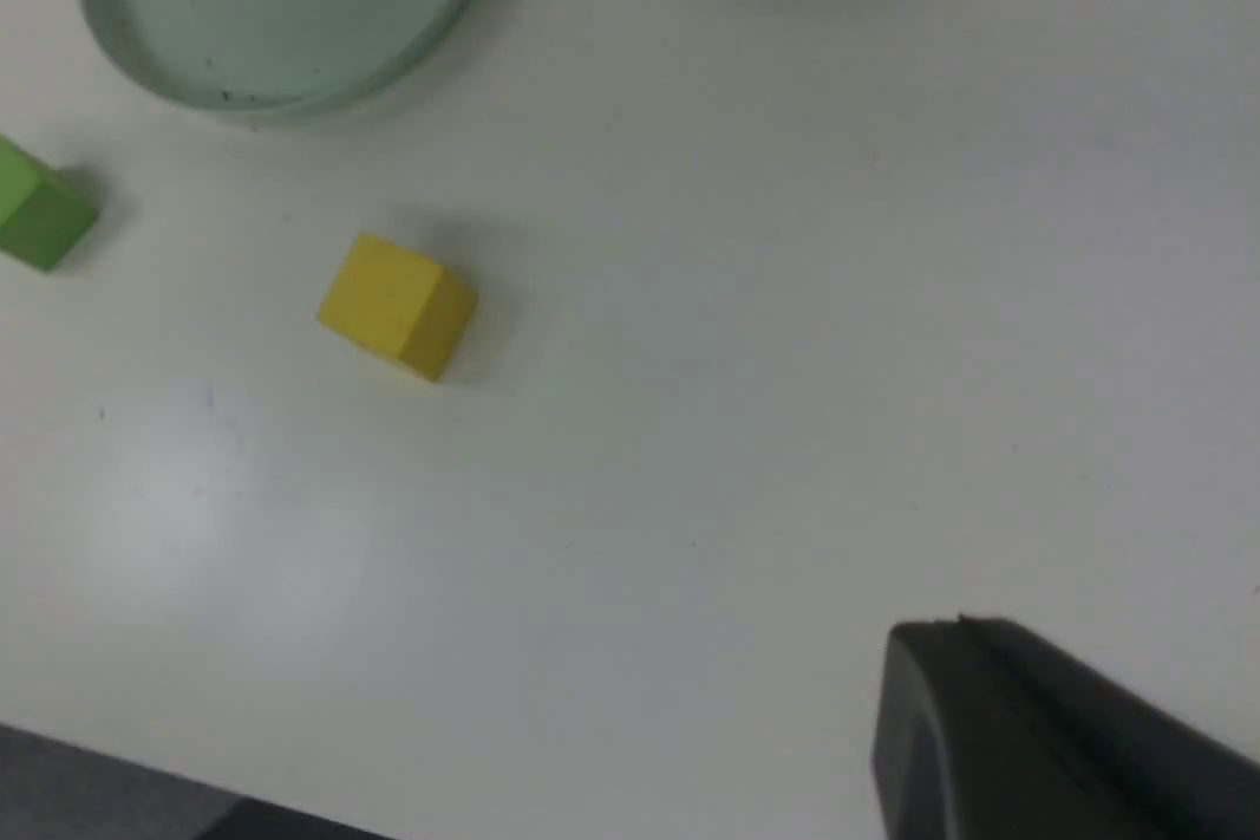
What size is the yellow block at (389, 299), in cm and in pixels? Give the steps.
Physical span ~ 4.7 cm
Edges: (338, 274), (460, 335)
Apparent span = sqrt((460 - 338)**2 + (335 - 274)**2) = 136 px
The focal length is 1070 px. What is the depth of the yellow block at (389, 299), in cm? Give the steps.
Depth = focal length * physical span / apparent span = 1070 * 4.7 / 136 = 37.0 cm
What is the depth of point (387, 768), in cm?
36.4
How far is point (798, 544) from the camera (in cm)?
34.4
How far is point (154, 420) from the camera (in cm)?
41.5
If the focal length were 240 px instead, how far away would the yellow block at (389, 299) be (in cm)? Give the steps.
Depth = focal length * physical span / apparent span = 240 * 4.7 / 136 = 8.3 cm
